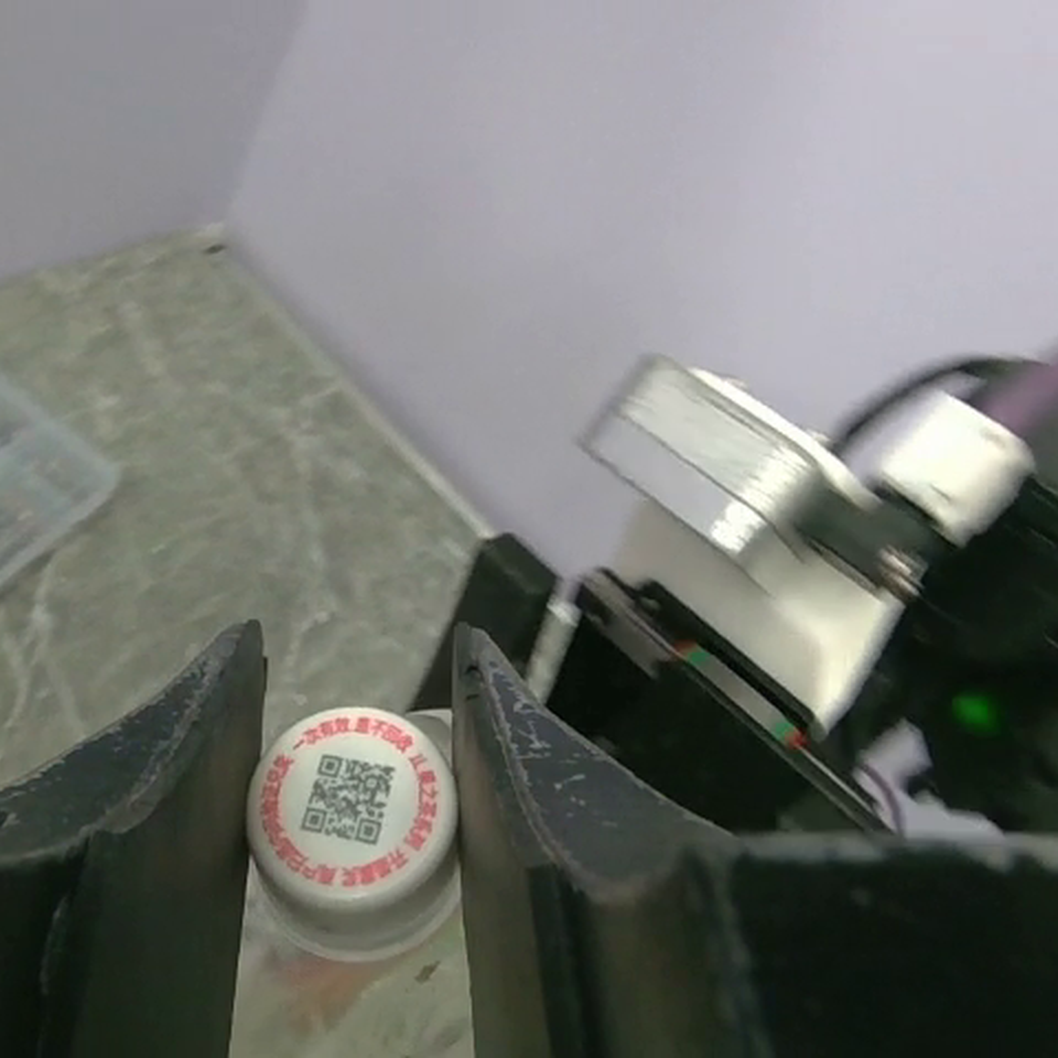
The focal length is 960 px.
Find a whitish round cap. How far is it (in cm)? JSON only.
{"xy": [349, 787], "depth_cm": 12.5}
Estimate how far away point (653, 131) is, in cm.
68.1
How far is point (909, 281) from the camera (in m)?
0.628
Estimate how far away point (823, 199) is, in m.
0.637
